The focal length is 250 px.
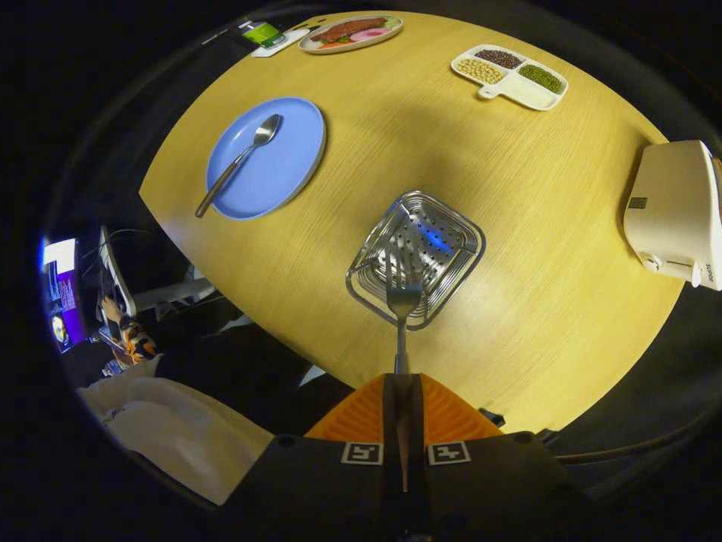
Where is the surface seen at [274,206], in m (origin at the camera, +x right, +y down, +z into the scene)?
(-0.109, -0.090, 0.284)

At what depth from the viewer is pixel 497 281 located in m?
0.243

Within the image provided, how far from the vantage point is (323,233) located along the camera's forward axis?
0.297 m

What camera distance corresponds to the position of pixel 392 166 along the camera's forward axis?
0.260 m

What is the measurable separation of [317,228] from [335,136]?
0.141 meters

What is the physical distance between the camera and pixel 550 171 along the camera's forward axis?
7.95 inches

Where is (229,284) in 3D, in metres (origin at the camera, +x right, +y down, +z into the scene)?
(-0.214, 0.021, 0.360)

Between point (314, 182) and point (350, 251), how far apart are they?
0.112 metres

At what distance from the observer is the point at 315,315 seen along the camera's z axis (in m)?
0.318

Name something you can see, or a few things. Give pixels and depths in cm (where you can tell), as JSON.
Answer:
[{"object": "white divided tray", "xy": [517, 87]}, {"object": "round wooden table", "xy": [519, 225], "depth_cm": 22.7}, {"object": "small white tray", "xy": [269, 50]}, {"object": "fork", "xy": [402, 316], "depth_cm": 16.4}, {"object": "blue plate", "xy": [286, 162], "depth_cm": 29.4}, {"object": "wire cutlery holder", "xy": [415, 257]}]

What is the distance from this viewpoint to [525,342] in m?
0.241

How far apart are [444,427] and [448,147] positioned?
11.53 inches

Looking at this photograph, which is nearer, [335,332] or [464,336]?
[464,336]

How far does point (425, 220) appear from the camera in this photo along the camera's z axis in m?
0.245

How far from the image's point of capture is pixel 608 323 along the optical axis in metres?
0.197

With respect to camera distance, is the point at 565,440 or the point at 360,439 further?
the point at 565,440

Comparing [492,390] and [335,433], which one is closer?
[335,433]

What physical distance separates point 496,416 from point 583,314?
0.700ft
